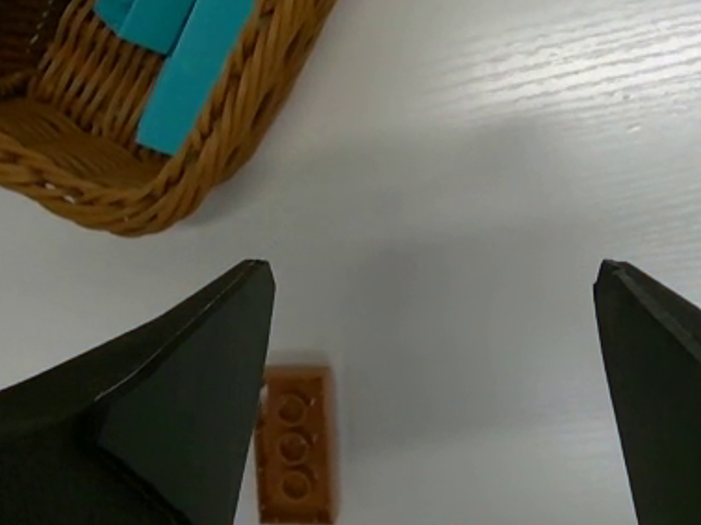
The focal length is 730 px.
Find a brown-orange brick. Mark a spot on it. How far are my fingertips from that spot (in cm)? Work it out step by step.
Where the fingertips would meet: pixel (431, 276), depth ≈ 14.9 cm
Brown-orange brick: pixel (297, 446), depth ≈ 29.8 cm
Ahead = object depth - fingertip depth = 29.8 - 14.9 = 14.9 cm
Right of the fingertips ≈ -5.8 cm
Down from the fingertips ≈ 9.2 cm
Total distance = sqrt(ahead^2 + right^2 + down^2) = sqrt(14.9^2 + (-5.8)^2 + 9.2^2) = 18.4 cm
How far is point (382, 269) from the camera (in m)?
0.296
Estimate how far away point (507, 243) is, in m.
0.291
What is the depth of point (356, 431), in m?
0.302
